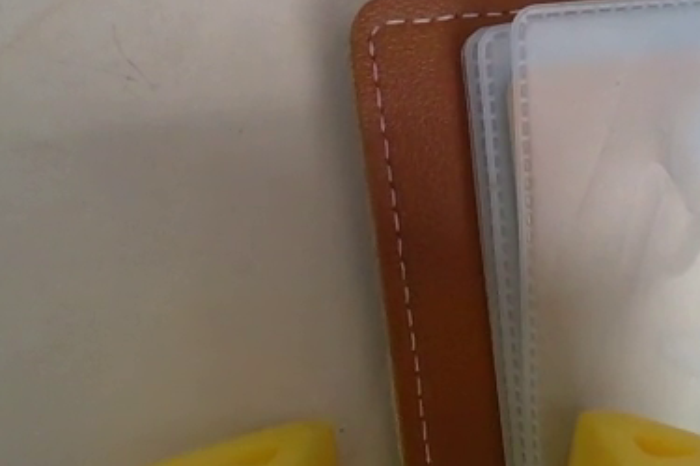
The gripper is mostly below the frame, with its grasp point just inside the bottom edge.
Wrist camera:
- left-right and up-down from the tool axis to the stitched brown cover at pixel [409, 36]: left 5 mm; up 49 mm
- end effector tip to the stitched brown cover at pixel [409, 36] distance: 52 mm
